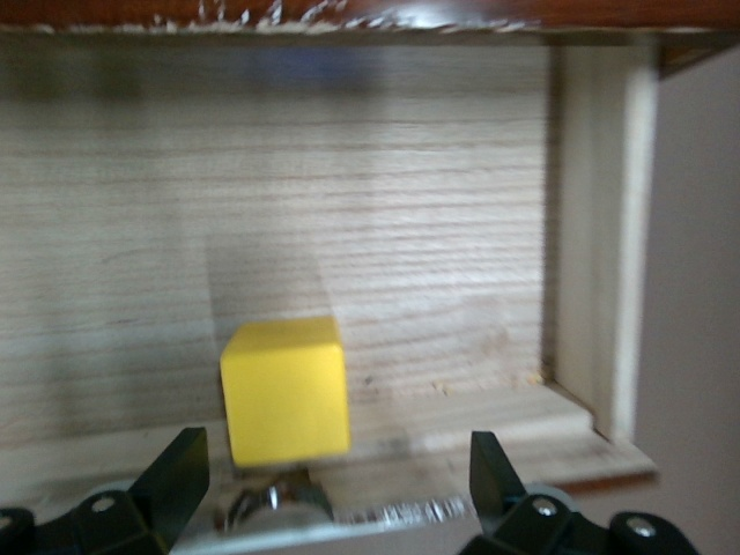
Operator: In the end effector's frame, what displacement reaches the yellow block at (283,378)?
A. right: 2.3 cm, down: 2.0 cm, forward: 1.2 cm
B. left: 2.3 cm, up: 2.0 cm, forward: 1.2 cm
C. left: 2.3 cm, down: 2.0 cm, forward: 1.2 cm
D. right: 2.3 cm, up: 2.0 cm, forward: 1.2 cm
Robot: B.
